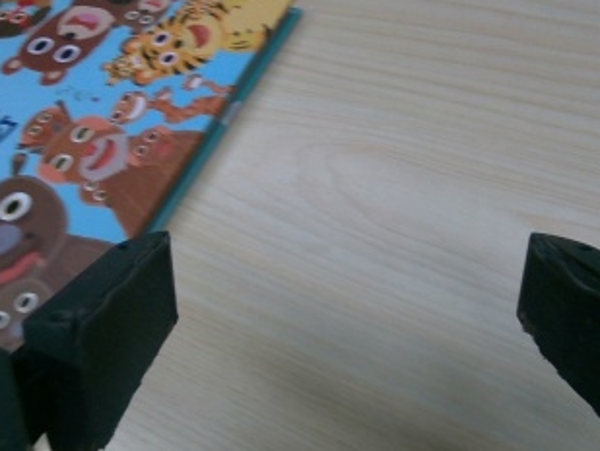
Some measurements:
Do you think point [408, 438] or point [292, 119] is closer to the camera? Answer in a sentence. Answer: The nearer one is point [408, 438].
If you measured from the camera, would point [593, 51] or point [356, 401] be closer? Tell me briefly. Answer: Point [356, 401], it seems.
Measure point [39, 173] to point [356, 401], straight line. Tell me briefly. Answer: Roughly 0.143 metres.
